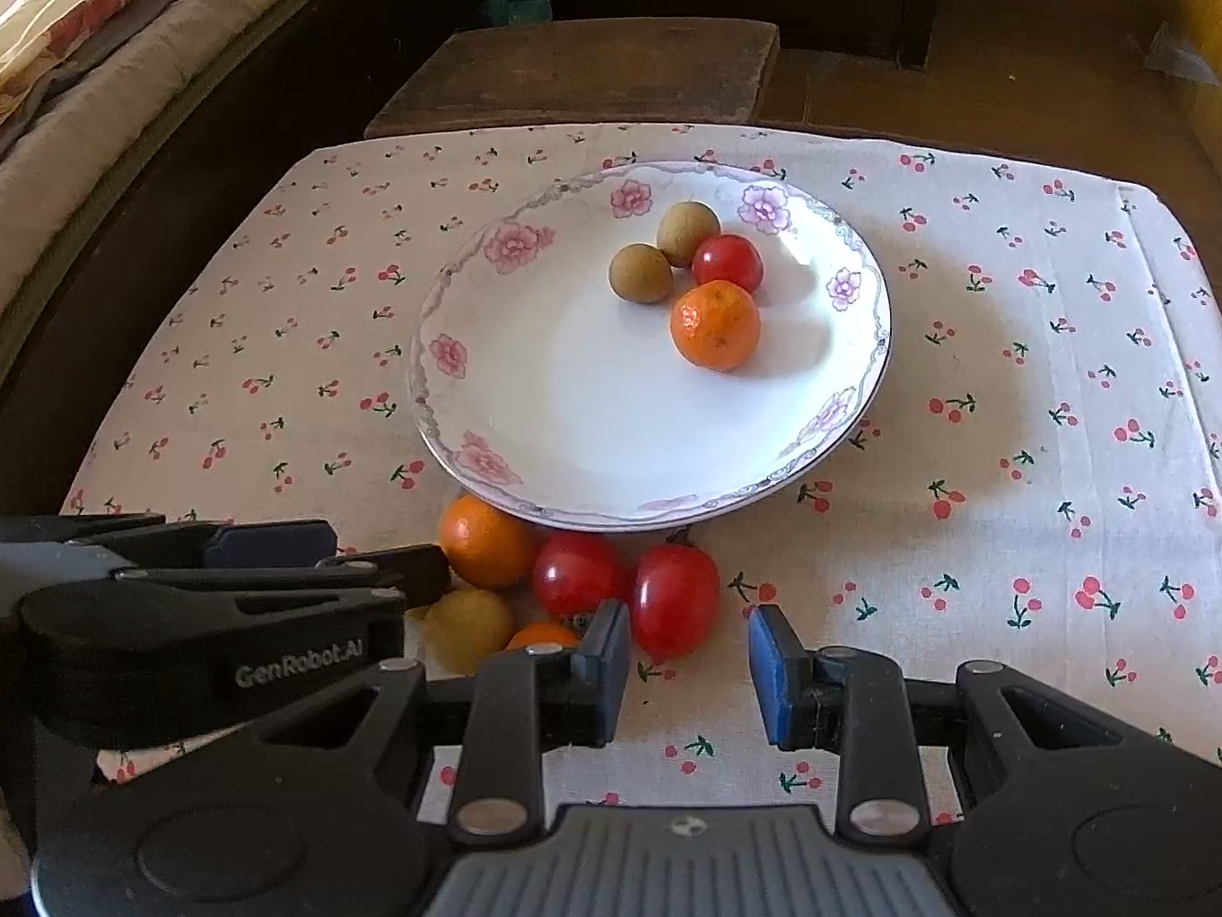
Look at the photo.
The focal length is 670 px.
Which is the more faraway one, the cherry-print cloth at pixel (1047, 490) or the plate at pixel (554, 393)?
plate
gripper aperture needed for the orange at pixel (713, 319)? In cm, please. A rough figure will do.
3
